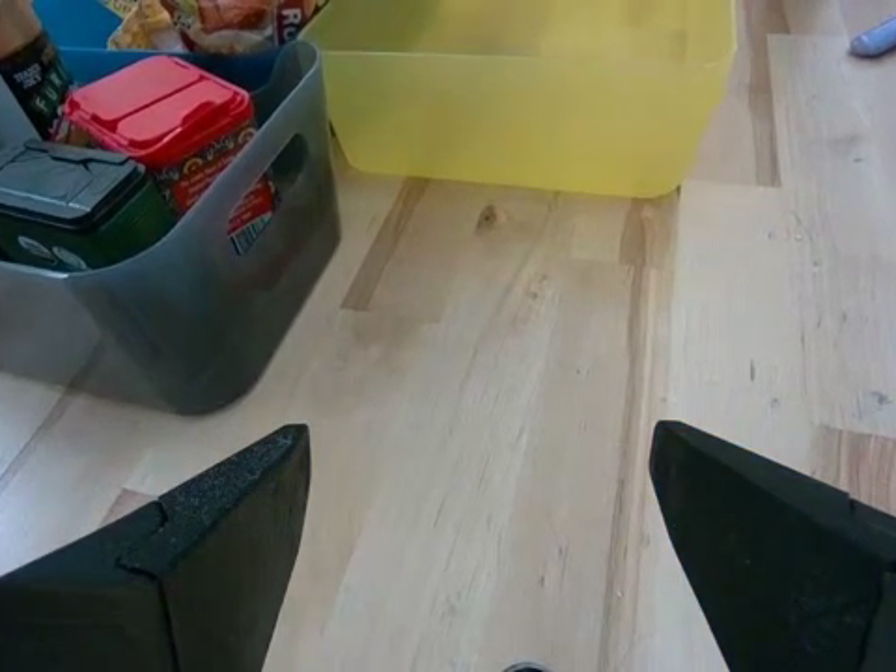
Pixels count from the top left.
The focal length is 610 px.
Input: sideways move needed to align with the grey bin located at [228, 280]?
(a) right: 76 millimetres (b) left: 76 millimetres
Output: (b)
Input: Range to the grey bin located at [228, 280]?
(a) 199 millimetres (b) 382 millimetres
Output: (a)
